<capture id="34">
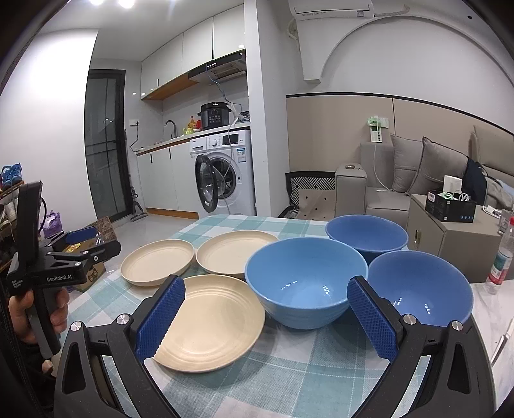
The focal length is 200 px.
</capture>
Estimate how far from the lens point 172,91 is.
The camera is 204 cm from point 172,91.

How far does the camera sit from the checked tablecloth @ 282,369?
19 cm from the camera.

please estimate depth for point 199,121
205 cm.

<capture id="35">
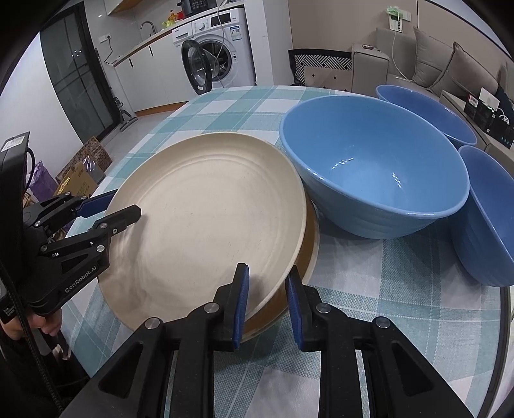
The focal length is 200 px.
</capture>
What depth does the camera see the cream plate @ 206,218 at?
17 cm from the camera.

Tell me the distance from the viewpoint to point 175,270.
15 cm or so.

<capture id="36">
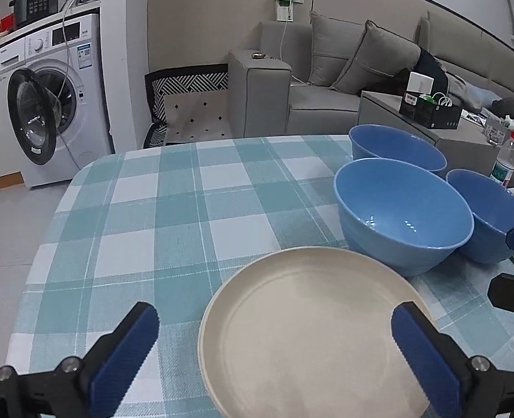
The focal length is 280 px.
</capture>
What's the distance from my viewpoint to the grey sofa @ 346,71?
Its depth is about 134 cm.

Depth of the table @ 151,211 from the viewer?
Somewhere near 38 cm.

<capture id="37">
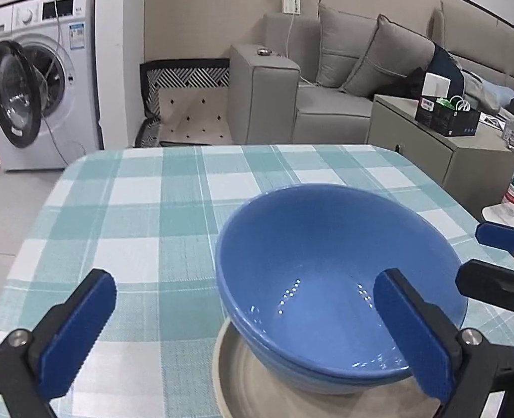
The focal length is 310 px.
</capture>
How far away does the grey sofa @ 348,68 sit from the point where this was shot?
Around 148 cm.

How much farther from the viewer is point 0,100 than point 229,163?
About 44 cm.

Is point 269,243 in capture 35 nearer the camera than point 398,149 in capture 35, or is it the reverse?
That's point 269,243 in capture 35.

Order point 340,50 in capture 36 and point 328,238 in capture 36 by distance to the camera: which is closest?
Point 328,238 in capture 36 is in front.

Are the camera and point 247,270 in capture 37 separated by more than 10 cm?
yes

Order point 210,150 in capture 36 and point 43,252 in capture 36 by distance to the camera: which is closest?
Should be point 43,252 in capture 36.

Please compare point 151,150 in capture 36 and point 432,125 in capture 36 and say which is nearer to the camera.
Point 151,150 in capture 36, I think.

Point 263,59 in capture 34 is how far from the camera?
About 116 cm from the camera.

